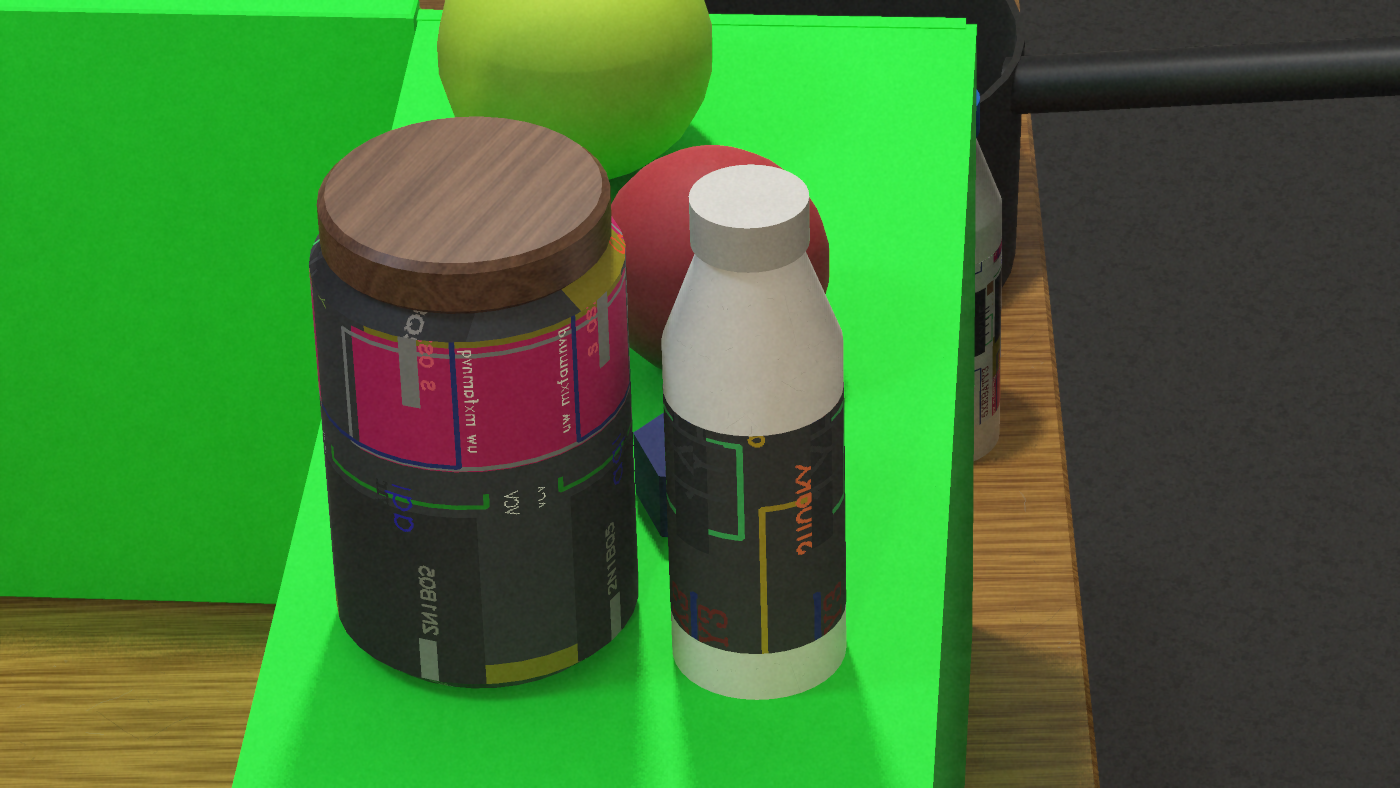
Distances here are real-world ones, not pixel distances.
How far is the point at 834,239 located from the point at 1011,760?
25.3 cm

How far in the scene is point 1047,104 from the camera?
184.7cm

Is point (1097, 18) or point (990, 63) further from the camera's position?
point (1097, 18)

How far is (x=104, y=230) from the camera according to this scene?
1653 mm

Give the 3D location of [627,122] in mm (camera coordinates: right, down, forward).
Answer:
(-21, -80, 1471)

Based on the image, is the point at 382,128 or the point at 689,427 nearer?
the point at 689,427

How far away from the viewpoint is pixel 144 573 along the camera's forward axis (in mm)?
1732

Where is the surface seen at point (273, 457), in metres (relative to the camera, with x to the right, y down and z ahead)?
(-0.146, 0.022, 1.700)

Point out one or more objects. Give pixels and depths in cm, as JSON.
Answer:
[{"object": "bottle", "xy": [754, 445], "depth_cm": 125.0}]

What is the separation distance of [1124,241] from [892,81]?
5.323 feet

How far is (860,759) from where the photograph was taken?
4.179ft

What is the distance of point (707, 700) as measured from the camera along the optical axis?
1296mm

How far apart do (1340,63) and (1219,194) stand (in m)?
1.405

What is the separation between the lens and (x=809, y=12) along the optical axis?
6.425 feet

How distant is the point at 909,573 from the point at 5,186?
1.430 feet

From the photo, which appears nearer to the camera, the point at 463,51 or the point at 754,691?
the point at 754,691

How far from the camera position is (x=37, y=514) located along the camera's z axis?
5.649 ft

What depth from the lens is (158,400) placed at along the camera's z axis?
169.0 cm
